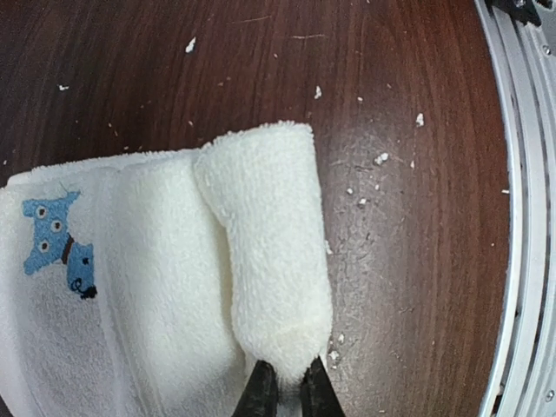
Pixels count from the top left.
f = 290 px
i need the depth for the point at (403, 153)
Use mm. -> 127 millimeters, roughly.
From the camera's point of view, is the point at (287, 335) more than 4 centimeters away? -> yes
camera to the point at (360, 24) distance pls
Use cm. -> That's 13.0 centimeters.
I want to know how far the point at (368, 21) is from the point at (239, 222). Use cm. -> About 13.3 centimeters apart.
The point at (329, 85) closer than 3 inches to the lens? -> no
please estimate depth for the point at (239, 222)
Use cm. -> Around 8.1 centimeters.
